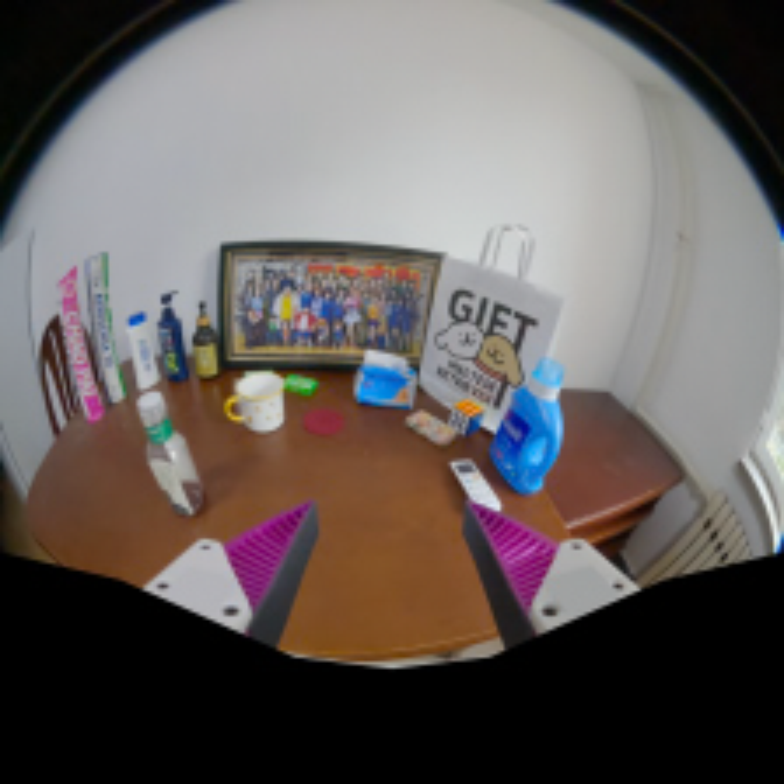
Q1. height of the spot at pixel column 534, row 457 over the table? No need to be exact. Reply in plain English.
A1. Its height is 3 in.

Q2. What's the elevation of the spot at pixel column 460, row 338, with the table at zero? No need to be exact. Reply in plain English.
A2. It's 7 in up.

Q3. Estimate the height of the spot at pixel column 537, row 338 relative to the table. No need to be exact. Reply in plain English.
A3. Its height is 10 in.

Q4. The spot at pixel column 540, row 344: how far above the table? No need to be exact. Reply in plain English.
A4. It's 9 in up.

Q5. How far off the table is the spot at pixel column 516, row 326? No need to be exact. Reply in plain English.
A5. Its height is 10 in.

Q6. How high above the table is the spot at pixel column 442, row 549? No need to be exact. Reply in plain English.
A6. It's 0 in up.

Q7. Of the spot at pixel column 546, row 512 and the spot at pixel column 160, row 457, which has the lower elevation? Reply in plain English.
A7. The spot at pixel column 546, row 512 is lower.

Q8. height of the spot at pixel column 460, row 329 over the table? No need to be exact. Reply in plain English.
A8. It's 8 in up.

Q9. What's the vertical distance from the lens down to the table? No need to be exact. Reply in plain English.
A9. The camera is at 16 in.

